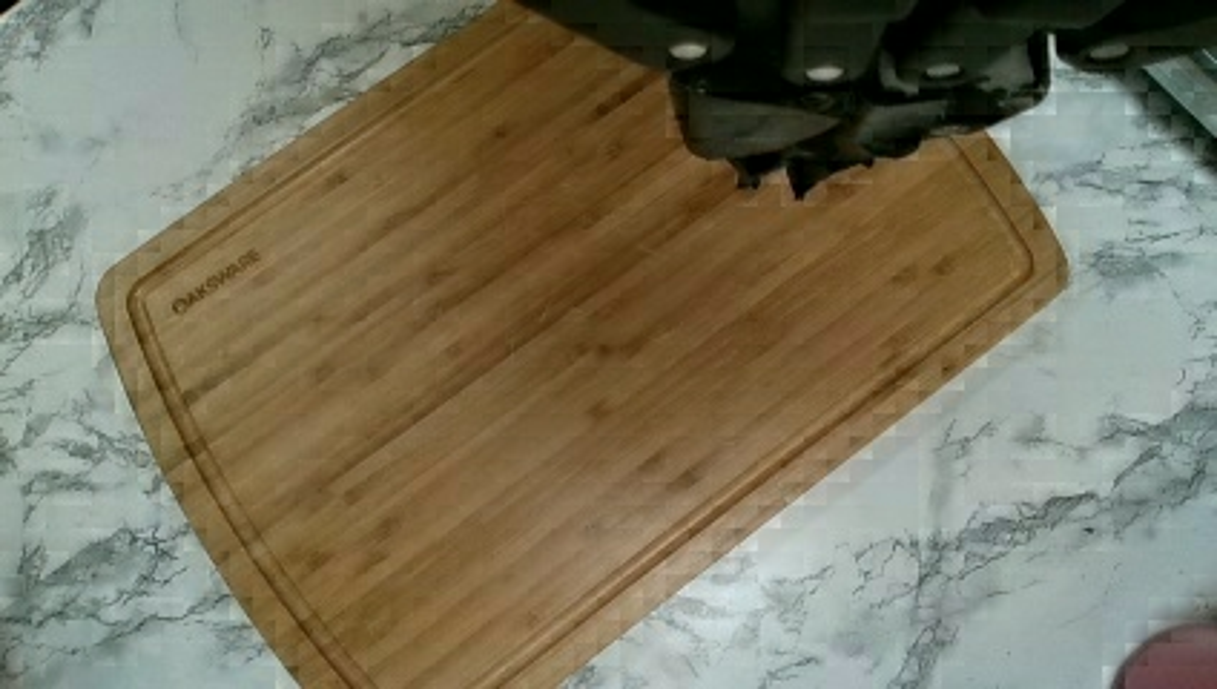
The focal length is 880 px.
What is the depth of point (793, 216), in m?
0.437
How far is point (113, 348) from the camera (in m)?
0.442
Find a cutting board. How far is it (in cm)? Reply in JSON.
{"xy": [575, 374], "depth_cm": 42.5}
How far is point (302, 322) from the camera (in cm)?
43.8
